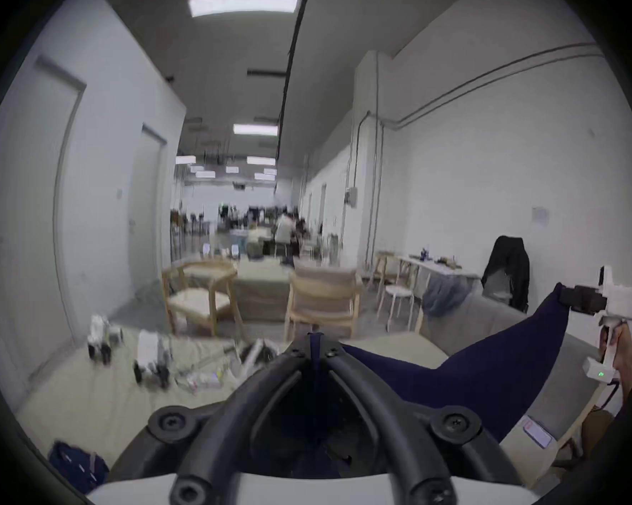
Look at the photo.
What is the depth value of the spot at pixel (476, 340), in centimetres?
about 70.7 cm

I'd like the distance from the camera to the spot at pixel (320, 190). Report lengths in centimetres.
about 697.3 cm

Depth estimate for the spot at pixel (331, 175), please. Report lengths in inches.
about 227.7 in

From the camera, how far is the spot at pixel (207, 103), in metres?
about 5.443 m

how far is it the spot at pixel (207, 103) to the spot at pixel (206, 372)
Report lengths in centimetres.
about 841.5 cm

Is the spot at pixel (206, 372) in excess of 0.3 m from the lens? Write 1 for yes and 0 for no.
1

